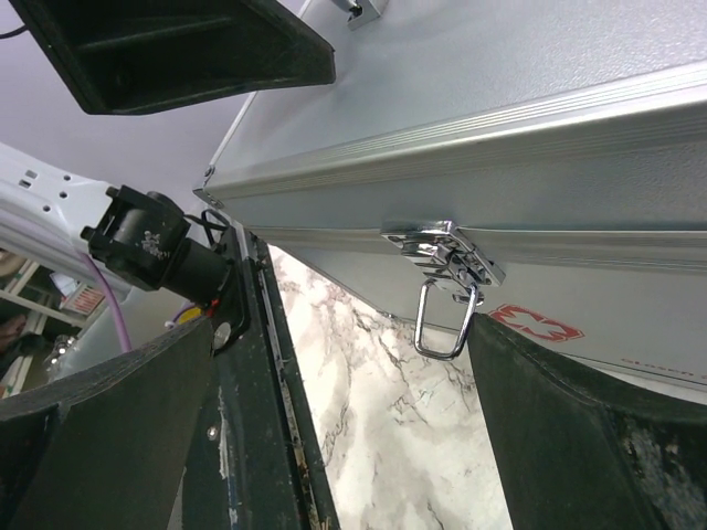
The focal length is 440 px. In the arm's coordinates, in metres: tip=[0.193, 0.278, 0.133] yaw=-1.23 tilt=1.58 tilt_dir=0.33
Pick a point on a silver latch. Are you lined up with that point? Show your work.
Silver latch: pixel (447, 258)
Spot straight below the gripper: (499, 424)
Error right in the picture ≈ 0.043 m, ignoring height (the point only appears left of the landing spot because of the viewpoint)
Error up in the picture ≈ 0.005 m
Picture right, in the arm's axes = (cos(yaw), sin(yaw)) = (cos(-1.23), sin(-1.23)) = (0.334, -0.942)
Picture up, in the arm's axes = (-sin(yaw), cos(yaw)) = (0.942, 0.334)
Move = error right × picture right + error up × picture up = 0.043 × (0.334, -0.942) + 0.005 × (0.942, 0.334) = (0.019, -0.039) m
New position = tip + move = (0.193, 0.278) + (0.019, -0.039) = (0.212, 0.239) m
Length of the move = √(0.019² + (-0.039)²) = 0.043 m
Lined up (within 0.02 m)? 0.043 ≥ 0.02, so no
